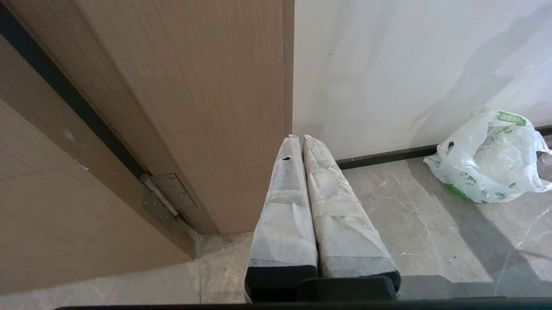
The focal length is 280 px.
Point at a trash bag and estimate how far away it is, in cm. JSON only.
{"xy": [481, 164], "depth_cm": 73.9}
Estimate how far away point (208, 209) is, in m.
0.619
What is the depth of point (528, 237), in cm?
76.6
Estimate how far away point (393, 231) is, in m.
0.786
